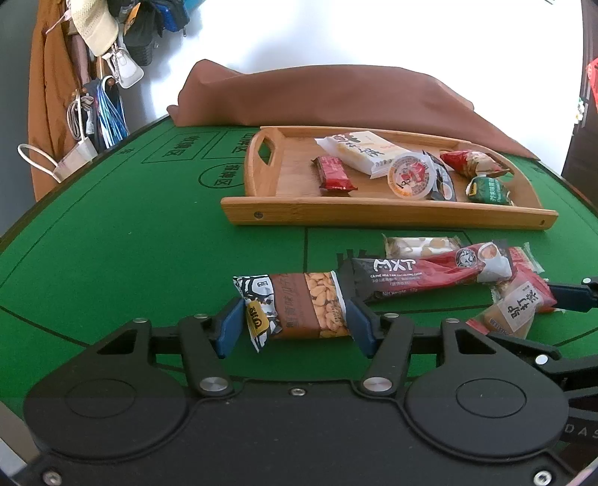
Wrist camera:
Query: How far apart are the green table at x=130, y=243 and the wooden tray at x=373, y=214 in real space, point to point?
Result: 22.5 centimeters
Query: How far apart are point x=342, y=18 and the peanut bar at x=296, y=305 in real space, point to point?
Result: 103.4 centimeters
Query: How far apart are point x=471, y=289 and point x=336, y=282 in real space, point to point?
Result: 11.0 centimeters
